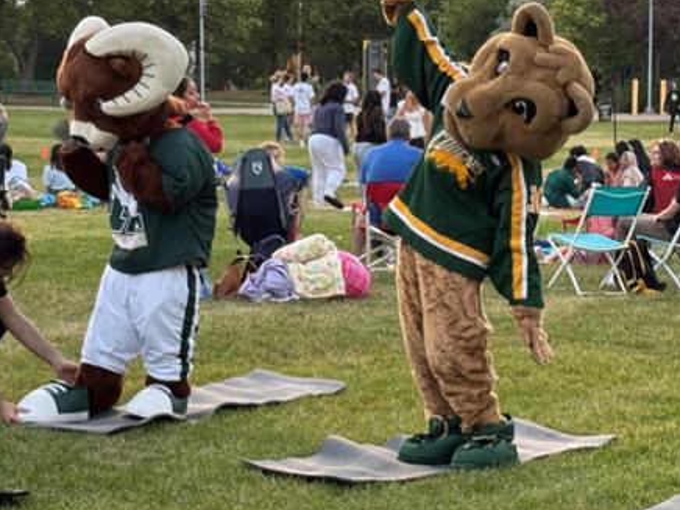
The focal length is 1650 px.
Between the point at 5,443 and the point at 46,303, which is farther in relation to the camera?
the point at 46,303

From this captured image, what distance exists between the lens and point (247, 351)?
34.9ft

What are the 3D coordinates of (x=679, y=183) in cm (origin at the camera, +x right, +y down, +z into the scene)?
(296, -63, 1455)

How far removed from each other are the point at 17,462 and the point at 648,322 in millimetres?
5667

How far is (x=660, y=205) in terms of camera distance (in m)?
14.7

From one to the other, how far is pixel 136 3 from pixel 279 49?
31.3 feet

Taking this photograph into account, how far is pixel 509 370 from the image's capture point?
387 inches

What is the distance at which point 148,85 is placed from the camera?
821cm

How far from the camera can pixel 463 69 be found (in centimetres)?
754

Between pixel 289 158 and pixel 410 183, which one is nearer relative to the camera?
pixel 410 183

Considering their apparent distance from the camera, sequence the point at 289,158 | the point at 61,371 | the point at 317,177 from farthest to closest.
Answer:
the point at 289,158, the point at 317,177, the point at 61,371

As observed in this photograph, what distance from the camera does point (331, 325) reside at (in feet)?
38.2

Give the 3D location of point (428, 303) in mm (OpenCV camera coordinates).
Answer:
(384, 211, 7234)

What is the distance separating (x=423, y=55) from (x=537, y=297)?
1.28m

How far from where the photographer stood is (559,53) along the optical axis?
720cm

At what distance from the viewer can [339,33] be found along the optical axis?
66.6m

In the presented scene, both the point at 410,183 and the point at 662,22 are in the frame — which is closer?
the point at 410,183

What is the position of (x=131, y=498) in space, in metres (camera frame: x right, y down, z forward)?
(-0.87, 1.01, 6.84)

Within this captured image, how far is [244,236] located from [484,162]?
6.53 m

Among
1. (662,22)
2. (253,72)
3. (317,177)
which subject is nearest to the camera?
(317,177)

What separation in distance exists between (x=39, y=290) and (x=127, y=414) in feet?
16.7

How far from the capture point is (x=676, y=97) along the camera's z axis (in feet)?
140

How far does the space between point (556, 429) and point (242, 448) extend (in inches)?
62.9
